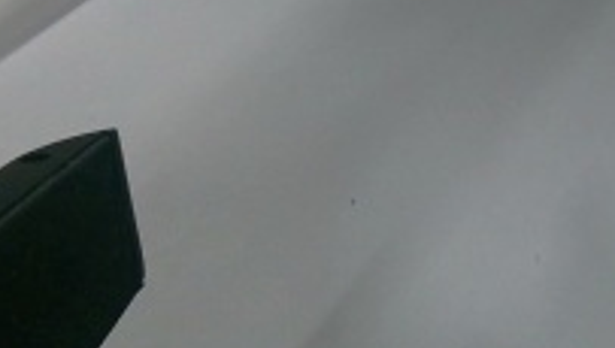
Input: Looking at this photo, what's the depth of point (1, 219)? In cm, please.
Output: about 7.4 centimeters
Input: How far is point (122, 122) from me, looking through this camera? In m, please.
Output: about 0.181 meters
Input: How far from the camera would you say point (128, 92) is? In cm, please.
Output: about 18.7 centimeters
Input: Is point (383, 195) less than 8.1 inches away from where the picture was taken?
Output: yes
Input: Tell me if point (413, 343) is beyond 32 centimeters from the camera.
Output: no
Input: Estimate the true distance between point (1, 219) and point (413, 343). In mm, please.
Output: about 86 millimeters
